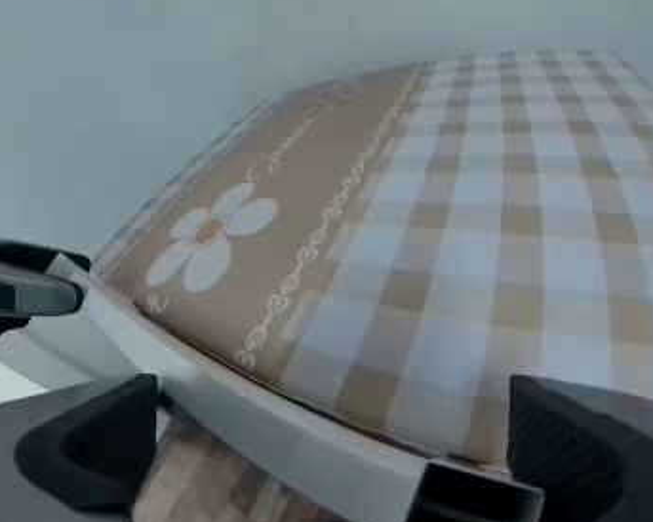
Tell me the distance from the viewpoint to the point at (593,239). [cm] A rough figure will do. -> about 16 cm
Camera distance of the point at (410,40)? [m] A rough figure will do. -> about 0.51 m
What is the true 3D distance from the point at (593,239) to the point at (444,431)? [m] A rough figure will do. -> about 0.16 m
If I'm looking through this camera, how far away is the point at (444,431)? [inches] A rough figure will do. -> about 5 in
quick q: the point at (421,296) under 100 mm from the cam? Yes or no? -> no
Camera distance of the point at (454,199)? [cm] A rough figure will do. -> about 23 cm
